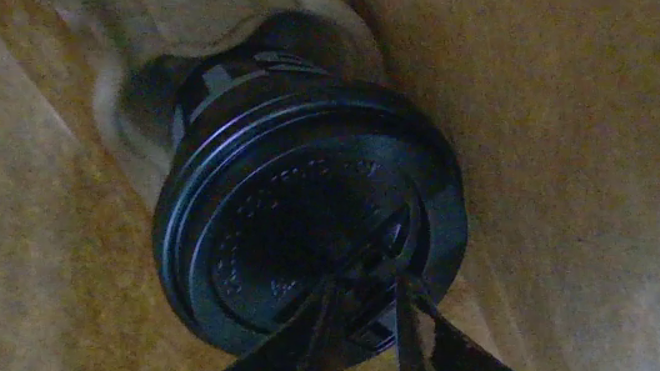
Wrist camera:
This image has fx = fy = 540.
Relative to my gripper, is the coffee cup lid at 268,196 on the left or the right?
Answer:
That's left.
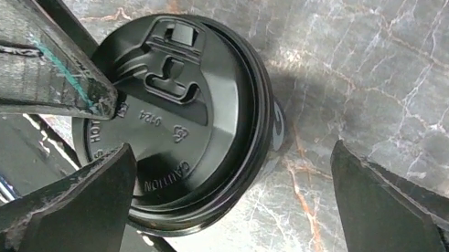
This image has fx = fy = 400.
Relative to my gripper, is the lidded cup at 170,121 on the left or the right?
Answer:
That's left.
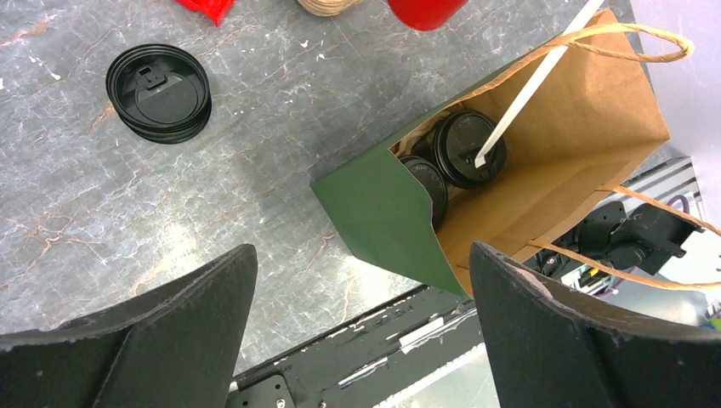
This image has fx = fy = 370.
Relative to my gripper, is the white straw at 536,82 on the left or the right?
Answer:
That's right.
